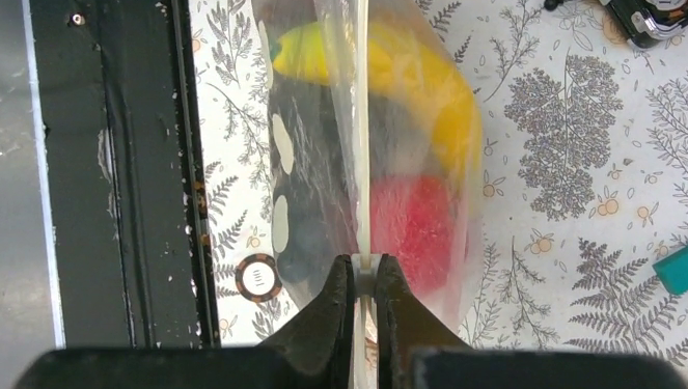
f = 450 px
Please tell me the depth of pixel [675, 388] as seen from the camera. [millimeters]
30mm.
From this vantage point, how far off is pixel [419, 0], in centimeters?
36.6cm.
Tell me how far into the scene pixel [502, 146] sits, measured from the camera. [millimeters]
351mm.
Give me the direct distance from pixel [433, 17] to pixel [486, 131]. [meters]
0.102m.
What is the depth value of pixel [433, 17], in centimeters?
36.4cm.
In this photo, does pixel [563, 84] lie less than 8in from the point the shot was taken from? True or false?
False.
